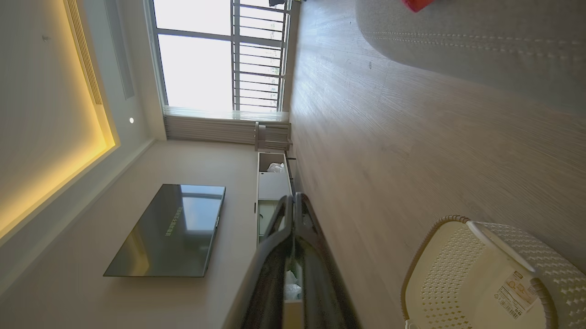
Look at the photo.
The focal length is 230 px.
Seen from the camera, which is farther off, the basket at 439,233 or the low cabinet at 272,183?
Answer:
The low cabinet.
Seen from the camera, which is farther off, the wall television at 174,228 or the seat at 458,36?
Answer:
The wall television.
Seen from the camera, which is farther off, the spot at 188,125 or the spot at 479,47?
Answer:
The spot at 188,125.
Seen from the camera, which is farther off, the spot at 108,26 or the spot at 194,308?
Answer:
The spot at 108,26.
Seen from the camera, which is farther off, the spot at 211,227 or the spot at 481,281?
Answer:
The spot at 211,227.
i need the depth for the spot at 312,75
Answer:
2.09 metres.
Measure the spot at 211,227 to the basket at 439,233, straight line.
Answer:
1.99 metres.
